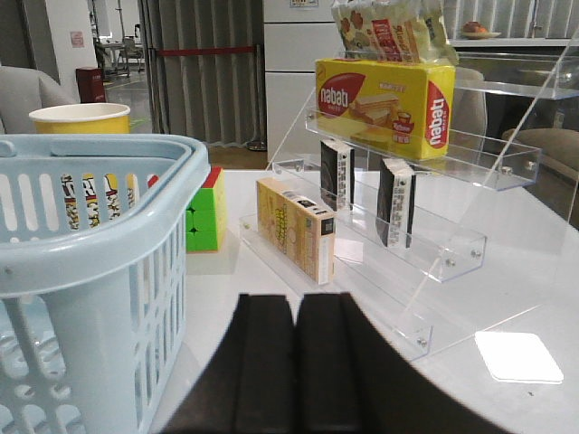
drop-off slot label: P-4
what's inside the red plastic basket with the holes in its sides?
the basket is light blue, not red
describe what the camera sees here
A white table holds a light blue plastic basket and a clear tiered rack with small boxes and packaged snacks on it, with a dark gripper at the bottom of the view and a room behind.
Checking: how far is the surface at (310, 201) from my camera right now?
Roughly 51.4 cm
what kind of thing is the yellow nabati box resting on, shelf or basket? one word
Shelf
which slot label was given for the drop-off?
P-4
